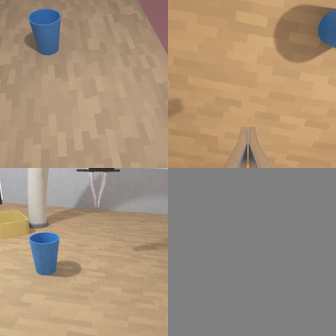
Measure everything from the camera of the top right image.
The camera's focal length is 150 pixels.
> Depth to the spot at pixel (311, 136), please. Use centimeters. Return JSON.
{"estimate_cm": 32}
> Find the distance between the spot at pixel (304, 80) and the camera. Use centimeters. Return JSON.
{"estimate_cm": 28}
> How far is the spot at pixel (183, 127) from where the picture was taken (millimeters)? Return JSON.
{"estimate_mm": 315}
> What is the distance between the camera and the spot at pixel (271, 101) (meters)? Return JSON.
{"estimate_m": 0.29}
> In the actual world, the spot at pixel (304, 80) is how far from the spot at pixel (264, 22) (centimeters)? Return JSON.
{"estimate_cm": 13}
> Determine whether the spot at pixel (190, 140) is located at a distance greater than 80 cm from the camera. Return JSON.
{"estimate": false}
